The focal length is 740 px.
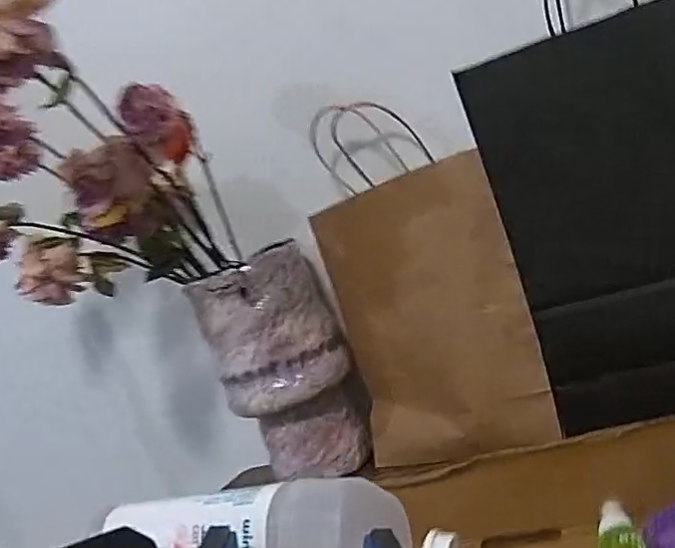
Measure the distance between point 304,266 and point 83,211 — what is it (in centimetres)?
22.7

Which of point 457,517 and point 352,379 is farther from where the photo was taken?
point 352,379

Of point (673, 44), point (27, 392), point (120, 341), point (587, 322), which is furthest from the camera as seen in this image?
point (27, 392)

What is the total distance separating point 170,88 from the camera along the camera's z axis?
32.13 inches

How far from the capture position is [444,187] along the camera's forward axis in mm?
640

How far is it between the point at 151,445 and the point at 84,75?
513 mm

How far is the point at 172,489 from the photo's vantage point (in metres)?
1.004

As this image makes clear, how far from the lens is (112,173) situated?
0.620m

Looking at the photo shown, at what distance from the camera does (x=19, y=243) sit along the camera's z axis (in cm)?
101.5

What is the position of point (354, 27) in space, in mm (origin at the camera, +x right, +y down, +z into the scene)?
(18, -242, 699)

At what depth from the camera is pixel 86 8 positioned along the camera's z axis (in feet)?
2.766

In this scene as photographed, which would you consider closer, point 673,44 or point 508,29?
point 673,44

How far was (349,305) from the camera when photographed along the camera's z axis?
2.415ft

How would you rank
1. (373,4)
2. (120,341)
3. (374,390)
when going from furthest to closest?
(120,341) → (374,390) → (373,4)

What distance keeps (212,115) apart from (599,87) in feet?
1.438

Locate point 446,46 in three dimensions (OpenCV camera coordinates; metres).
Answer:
(0.101, -0.212, 0.663)

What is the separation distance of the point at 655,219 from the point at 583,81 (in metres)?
0.113

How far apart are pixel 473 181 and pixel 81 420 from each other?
28.72 inches

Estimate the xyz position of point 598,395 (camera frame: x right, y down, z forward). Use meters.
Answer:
(0.208, 0.092, 0.560)

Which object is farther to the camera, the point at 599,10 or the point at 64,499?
the point at 64,499

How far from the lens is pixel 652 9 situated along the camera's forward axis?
1.557ft

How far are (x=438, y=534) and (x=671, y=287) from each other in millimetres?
250

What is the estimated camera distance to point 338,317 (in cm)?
77.0
